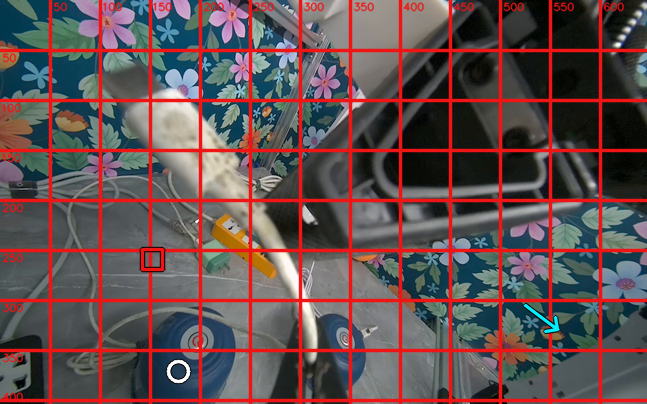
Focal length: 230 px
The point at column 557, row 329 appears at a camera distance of 54.5 cm.
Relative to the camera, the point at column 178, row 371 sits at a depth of 19.2 cm.
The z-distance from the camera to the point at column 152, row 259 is 36.8 cm.
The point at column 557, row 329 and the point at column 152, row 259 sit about 89.4 cm from each other.
